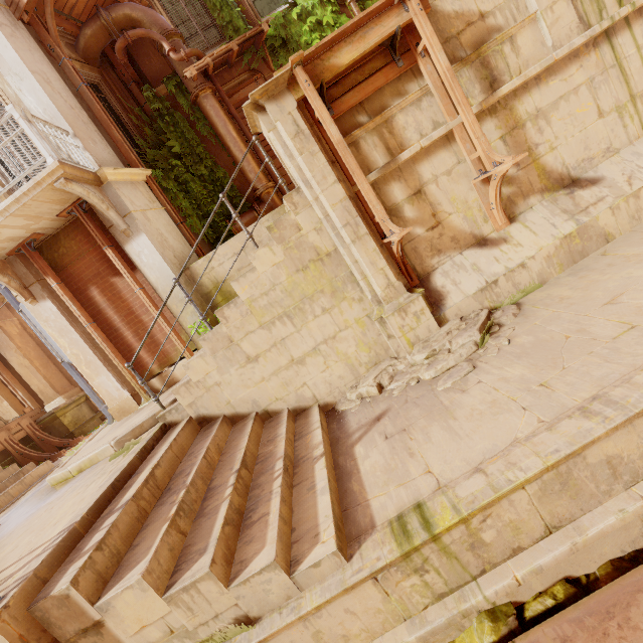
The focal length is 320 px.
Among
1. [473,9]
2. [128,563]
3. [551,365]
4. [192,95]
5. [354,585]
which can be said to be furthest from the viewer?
[192,95]

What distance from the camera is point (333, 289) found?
520cm

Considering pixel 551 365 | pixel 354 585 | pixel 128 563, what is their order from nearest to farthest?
pixel 354 585, pixel 128 563, pixel 551 365

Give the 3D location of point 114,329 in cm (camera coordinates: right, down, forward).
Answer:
(-503, 19, 780)

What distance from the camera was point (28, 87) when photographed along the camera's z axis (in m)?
6.48

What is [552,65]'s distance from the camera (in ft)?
16.3

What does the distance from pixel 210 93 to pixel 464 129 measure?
669cm

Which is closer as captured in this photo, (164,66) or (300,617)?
(300,617)

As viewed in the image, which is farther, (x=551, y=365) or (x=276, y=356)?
(x=276, y=356)

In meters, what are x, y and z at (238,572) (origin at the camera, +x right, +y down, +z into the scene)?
(-0.71, 2.14, 2.76)

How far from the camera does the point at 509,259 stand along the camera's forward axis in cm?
509

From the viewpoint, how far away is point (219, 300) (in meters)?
7.47

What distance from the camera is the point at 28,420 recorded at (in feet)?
34.4

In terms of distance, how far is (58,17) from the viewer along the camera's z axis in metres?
7.39

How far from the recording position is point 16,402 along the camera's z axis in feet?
38.4

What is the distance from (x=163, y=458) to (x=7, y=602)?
1.83 metres

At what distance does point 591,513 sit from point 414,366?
2.58 metres

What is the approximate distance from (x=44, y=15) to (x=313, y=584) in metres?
11.6

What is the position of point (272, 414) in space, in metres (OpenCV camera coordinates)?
(-0.84, 1.58, 5.49)

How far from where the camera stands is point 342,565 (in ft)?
8.87

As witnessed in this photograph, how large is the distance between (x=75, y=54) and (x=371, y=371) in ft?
34.8

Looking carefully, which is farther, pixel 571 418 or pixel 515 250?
pixel 515 250

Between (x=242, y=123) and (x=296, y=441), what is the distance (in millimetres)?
8237
